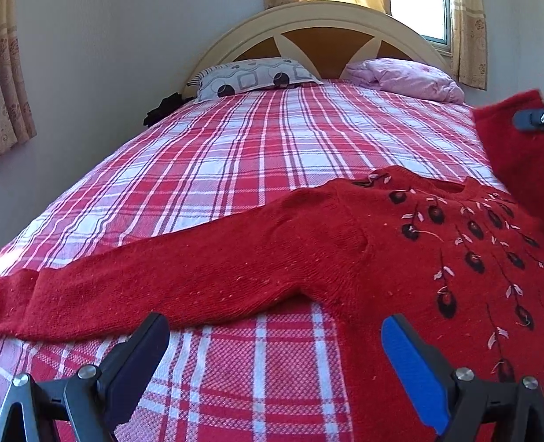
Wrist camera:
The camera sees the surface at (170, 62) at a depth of 60.5 inches.
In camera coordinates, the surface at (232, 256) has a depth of 9.9 inches.
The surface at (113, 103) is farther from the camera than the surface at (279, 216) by 48.6 inches.
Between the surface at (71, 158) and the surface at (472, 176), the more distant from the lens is the surface at (71, 158).
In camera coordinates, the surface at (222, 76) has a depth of 44.8 inches.
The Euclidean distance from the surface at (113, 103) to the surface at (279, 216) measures 73.1 inches.
